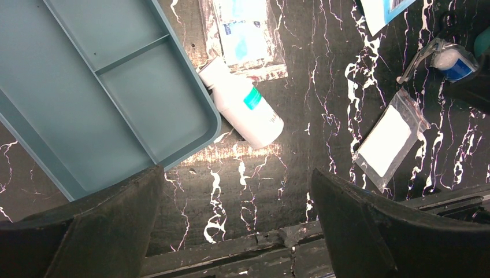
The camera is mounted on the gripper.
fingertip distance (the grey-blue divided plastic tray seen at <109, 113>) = 162 millimetres
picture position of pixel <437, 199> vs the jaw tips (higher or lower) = lower
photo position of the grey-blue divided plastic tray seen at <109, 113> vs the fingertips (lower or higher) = higher
